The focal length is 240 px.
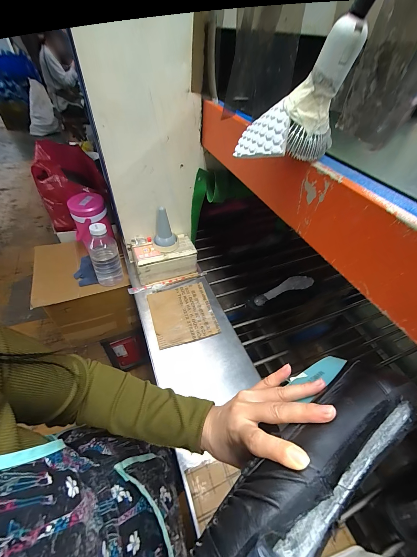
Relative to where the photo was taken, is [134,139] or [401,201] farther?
[134,139]

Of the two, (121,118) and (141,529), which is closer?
(141,529)

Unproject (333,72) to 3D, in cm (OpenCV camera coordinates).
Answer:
(13.3, -21.9, 25.2)

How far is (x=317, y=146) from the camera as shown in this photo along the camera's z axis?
11.99 inches

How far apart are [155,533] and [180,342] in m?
0.371

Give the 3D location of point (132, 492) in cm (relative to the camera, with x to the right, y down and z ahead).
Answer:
(-9.7, 27.3, 30.2)

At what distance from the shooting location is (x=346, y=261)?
306 millimetres

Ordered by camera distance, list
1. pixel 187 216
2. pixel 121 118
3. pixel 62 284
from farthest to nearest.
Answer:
pixel 62 284 > pixel 187 216 > pixel 121 118

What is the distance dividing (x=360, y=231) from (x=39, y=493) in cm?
37.5

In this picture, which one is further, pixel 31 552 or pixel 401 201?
pixel 401 201

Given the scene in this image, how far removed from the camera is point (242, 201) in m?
1.061

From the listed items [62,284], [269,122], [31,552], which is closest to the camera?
[31,552]

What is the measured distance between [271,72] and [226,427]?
1.586 feet

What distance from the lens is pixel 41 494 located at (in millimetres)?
164

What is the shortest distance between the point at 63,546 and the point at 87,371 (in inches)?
7.40

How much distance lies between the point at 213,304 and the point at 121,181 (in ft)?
1.476

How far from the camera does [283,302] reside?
30.71 inches

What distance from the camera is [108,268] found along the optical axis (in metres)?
0.840

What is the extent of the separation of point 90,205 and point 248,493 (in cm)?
88.8

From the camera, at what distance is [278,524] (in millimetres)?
151

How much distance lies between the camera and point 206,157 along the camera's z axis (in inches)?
26.67

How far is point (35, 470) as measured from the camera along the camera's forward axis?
0.171m

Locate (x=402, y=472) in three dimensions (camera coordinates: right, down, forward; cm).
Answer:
(40.9, 40.8, 49.8)
